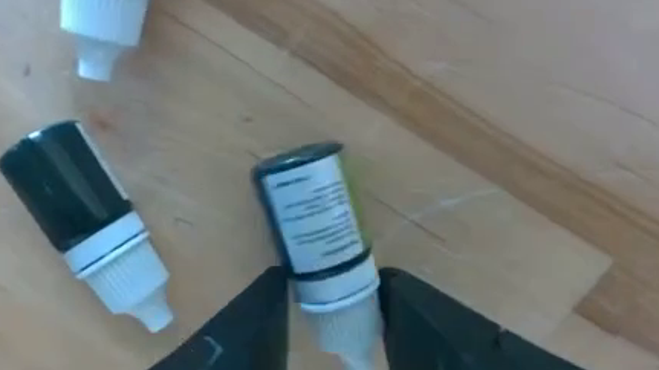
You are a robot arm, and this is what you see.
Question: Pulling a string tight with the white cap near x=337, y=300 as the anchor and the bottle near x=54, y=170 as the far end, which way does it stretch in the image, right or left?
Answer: Left

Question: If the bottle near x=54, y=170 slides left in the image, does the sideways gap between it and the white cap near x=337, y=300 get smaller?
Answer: No

